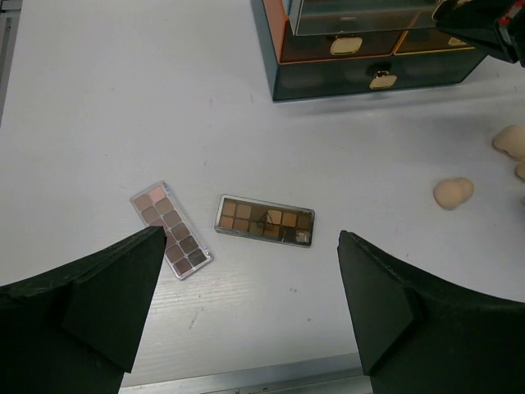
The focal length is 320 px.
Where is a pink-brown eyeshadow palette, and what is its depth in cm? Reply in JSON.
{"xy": [156, 204], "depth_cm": 43.1}
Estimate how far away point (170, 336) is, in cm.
38.2
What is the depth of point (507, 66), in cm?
56.2
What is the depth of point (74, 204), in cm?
42.9
